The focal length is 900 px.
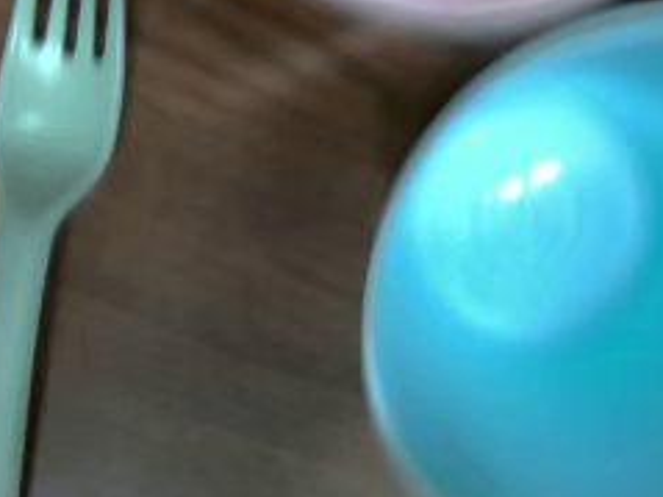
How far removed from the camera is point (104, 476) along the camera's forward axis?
0.677 ft

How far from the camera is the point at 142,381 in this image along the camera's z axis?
202 millimetres

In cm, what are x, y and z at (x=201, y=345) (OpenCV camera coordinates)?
(-2.9, 2.2, 20.0)

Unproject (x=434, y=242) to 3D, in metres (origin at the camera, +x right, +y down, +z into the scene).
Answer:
(0.022, -0.001, 0.190)

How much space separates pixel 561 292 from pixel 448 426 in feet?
0.211

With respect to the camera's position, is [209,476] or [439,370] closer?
[439,370]

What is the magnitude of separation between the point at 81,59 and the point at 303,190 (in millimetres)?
52

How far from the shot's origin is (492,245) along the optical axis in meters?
0.192

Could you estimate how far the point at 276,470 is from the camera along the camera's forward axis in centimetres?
20.6

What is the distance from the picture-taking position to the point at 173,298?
0.651 ft

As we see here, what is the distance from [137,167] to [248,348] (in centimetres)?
4.6

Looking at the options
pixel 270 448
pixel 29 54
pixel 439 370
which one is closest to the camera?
pixel 439 370

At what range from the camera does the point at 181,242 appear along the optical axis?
0.643 feet

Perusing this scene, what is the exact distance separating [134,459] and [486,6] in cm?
14.1

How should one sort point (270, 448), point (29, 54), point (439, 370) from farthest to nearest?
point (270, 448) → point (29, 54) → point (439, 370)

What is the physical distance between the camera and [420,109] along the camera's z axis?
190 millimetres

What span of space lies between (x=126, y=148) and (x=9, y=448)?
7.1 cm

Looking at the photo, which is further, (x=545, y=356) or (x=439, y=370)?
(x=545, y=356)

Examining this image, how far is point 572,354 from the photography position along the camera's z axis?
7.29 inches

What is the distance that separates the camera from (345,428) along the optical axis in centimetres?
20.4

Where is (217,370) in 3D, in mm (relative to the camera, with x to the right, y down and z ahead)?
(-25, 27, 201)

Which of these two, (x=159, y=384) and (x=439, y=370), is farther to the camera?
(x=159, y=384)

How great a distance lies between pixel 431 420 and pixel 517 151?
0.243 ft
